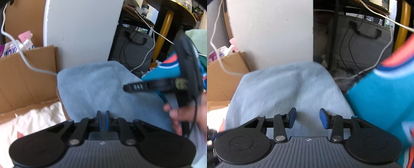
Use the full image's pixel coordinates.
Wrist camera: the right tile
<question>What is the distance between the camera and the teal garment at (381, 97)? No need to be exact.</question>
<answer>0.11 meters</answer>
<question>Which has the lower depth value, the point at (305, 26) or the point at (344, 106)?</question>
<answer>the point at (344, 106)</answer>
<question>Tell me how far into the scene the point at (233, 111) sits, measured from the camera. No need to be exact.</question>
<answer>0.14 meters</answer>
<question>Work out how far the teal garment at (381, 97) is from the light blue cloth at (284, 90). No need to be exact.</question>
<answer>0.17 meters</answer>
<question>Is the point at (372, 103) less than 0.2 meters out from the lens?</question>
<answer>yes</answer>
